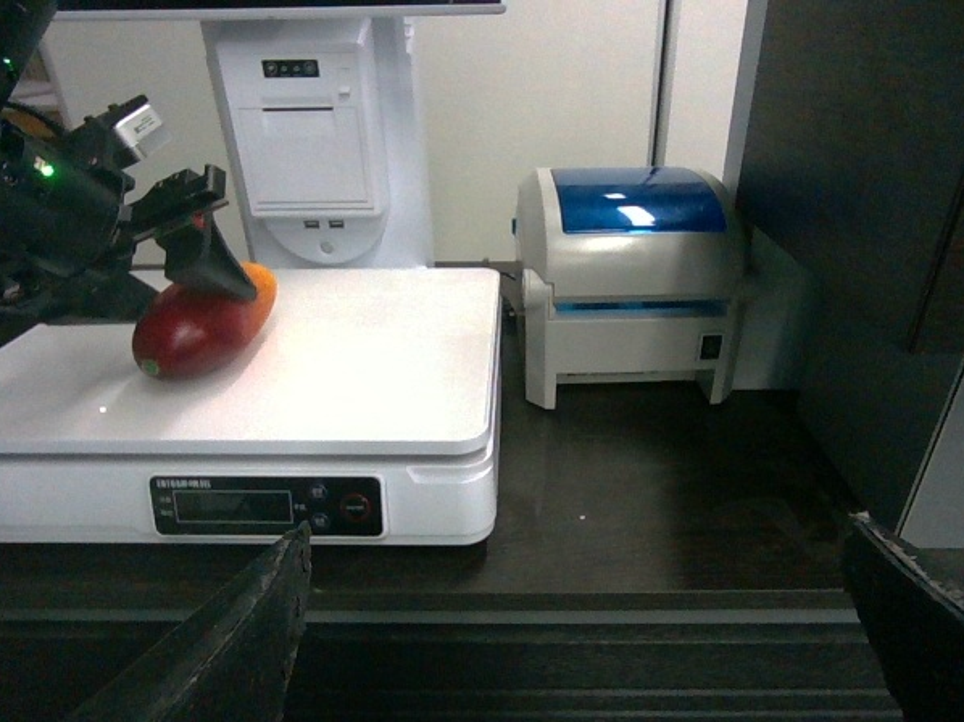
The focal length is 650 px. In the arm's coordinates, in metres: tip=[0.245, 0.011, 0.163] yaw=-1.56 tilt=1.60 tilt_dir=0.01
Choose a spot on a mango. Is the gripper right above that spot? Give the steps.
Mango: at (205, 326)
Going straight down, the gripper lands: below the picture
Gap right in the picture ~ -0.195 m
Gap up in the picture ~ 0.280 m
Picture right, in the arm's axes = (cos(yaw), sin(yaw)) = (cos(-1.56), sin(-1.56)) = (0.011, -1.000)
Picture up, in the arm's axes = (-sin(yaw), cos(yaw)) = (1.000, 0.011)
Move = gap right * picture right + gap up * picture up = -0.195 * (0.011, -1.000) + 0.280 * (1.000, 0.011) = (0.278, 0.198) m
Target = tip + move = (0.245, 0.011) + (0.278, 0.198) = (0.523, 0.209) m
Length of the move = sqrt(0.278**2 + 0.198**2) = 0.341 m
Lined up (within 0.02 m)? 0.341 >= 0.02, so no
